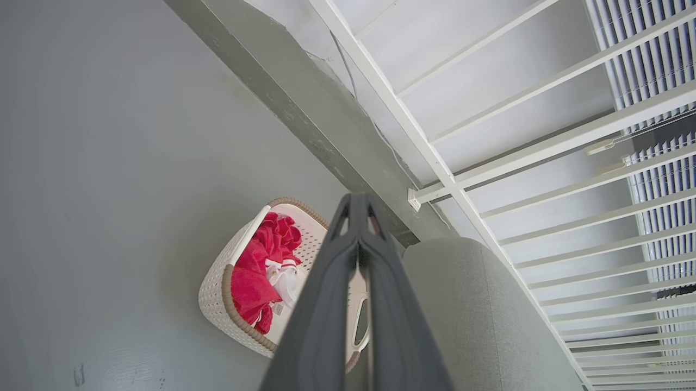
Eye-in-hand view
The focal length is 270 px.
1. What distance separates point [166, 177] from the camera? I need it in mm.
460 mm.
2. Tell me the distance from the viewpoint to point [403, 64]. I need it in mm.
950 mm.
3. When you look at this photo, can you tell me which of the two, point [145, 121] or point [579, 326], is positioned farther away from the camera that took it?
Point [579, 326].
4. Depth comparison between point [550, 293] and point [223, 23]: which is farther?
Point [550, 293].
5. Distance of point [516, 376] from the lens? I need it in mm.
465 mm.
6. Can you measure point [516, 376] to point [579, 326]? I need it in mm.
1124 mm.
